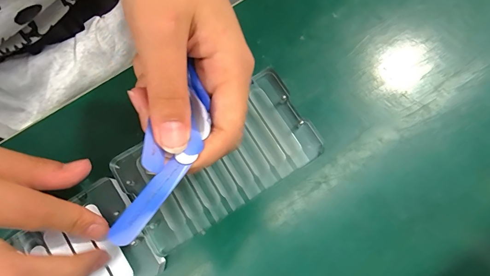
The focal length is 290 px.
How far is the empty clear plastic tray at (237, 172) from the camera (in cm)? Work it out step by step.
Opposite edges: (142, 231), (312, 125)
Real span ≈ 13.0 cm
Span in the image = sqrt((312 - 142)^2 + (231 - 125)^2) = 200 px
Depth = focal length * real span / span in the image = 290 * 13.0 / 200 = 18.9 cm
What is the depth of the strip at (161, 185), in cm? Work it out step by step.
Opposite edges: (150, 124), (108, 240)
Real span ≈ 5.3 cm
Span in the image = sqrt((150 - 108)^2 + (240 - 124)^2) = 123 px
Depth = focal length * real span / span in the image = 290 * 5.3 / 123 = 12.5 cm
